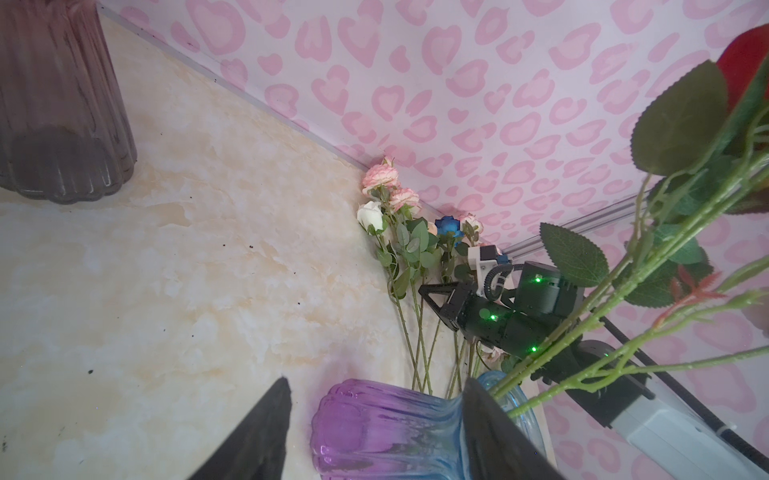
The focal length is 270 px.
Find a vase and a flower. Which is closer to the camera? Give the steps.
Vase: pixel (68, 149), depth ≈ 21.6 cm
Flower: pixel (380, 175), depth ≈ 51.1 cm
Comparison: 21.6 < 51.1
Closer: vase
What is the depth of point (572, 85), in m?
0.452
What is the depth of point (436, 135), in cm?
53.1
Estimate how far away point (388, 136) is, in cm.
53.3
